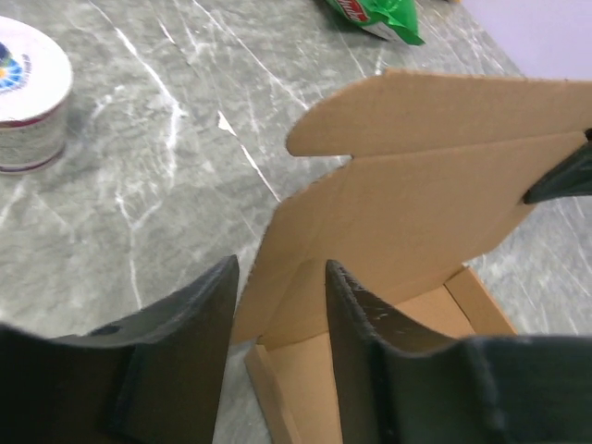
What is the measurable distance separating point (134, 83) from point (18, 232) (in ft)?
0.483

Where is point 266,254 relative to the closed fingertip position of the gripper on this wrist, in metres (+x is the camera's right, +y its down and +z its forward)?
(-0.005, -0.005, -0.003)

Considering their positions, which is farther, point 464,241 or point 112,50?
point 112,50

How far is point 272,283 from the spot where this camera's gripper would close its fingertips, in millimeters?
21

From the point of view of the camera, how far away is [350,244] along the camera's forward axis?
0.572 feet

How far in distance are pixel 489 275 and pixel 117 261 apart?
334mm

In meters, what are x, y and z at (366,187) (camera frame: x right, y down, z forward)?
(0.028, -0.015, 0.144)

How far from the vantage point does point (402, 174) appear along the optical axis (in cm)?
14.9

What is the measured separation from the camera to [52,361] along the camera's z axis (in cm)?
4.0

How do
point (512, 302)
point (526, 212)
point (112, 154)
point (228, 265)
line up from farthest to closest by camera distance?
point (512, 302) > point (526, 212) > point (112, 154) > point (228, 265)

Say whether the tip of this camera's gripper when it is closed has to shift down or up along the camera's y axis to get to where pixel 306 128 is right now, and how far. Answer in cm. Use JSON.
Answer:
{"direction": "up", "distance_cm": 4.6}

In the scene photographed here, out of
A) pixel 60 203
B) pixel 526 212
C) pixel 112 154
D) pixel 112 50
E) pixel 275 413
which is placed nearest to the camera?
pixel 275 413

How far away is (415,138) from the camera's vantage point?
134 millimetres

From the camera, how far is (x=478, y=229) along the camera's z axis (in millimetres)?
252

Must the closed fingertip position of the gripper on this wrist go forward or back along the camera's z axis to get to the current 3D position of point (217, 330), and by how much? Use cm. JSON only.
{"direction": "back", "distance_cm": 4.4}

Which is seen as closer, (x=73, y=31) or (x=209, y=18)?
(x=73, y=31)

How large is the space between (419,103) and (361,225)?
0.203 ft

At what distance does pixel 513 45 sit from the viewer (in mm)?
662

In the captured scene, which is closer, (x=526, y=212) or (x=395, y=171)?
(x=395, y=171)

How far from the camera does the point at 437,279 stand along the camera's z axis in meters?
0.301

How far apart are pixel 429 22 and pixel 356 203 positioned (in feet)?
1.834

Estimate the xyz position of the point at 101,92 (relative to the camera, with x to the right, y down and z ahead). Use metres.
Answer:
(-0.148, -0.100, 0.274)

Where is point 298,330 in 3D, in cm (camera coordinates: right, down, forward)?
(0.2, 6.7, 22.8)

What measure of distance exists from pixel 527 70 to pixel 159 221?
71.6cm

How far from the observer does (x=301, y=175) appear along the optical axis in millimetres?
317

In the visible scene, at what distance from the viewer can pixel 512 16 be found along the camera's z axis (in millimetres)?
650

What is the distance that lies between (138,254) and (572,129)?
268 mm
